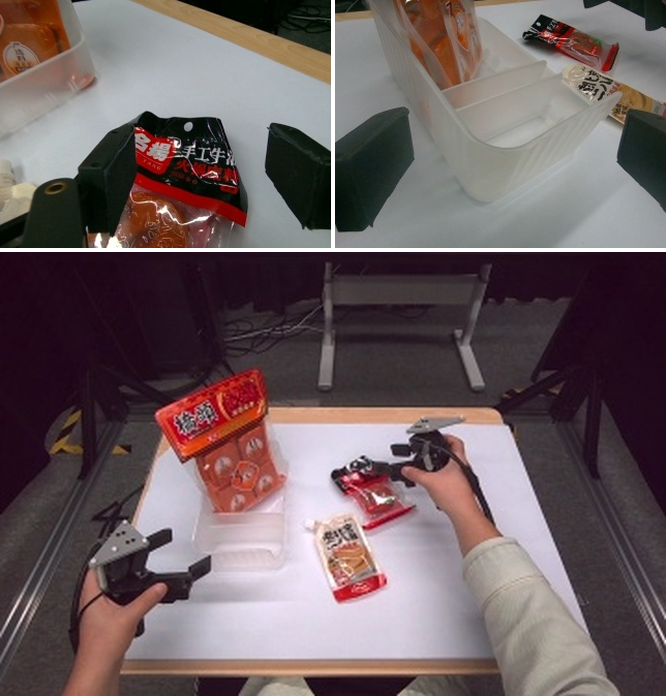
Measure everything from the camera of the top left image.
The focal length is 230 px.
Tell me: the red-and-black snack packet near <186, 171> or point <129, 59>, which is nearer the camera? The red-and-black snack packet near <186, 171>
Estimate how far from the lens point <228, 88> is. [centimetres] 22.6 centimetres
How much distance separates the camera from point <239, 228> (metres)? 0.142 metres
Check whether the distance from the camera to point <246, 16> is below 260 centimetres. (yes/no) Yes
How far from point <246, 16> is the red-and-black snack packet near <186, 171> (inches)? 61.0 inches
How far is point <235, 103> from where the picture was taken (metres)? 0.211 metres
